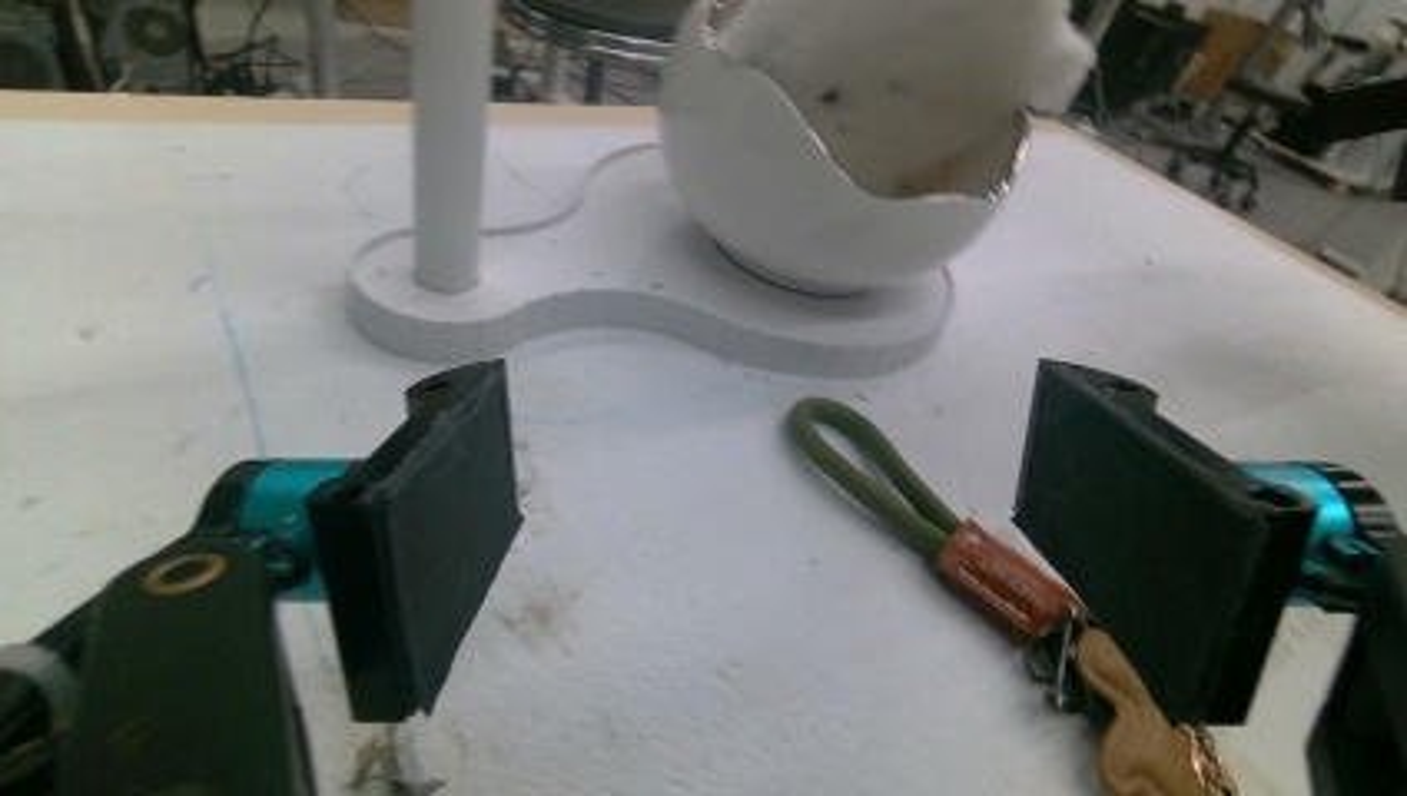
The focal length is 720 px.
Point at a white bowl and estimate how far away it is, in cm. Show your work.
Pixel: (827, 240)
Edges: (660, 113), (983, 226)
Apparent size = sqrt((983 - 660)^2 + (226 - 113)^2) = 342 px
Actual size ≈ 12.1 cm
Distance from the camera = focal length * actual size / apparent size = 720 * 12.1 / 342 = 25.5 cm
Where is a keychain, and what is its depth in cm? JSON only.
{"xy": [1159, 757], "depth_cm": 16.5}
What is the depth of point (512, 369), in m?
0.23
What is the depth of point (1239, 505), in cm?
7.0
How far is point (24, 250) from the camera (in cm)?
21.7
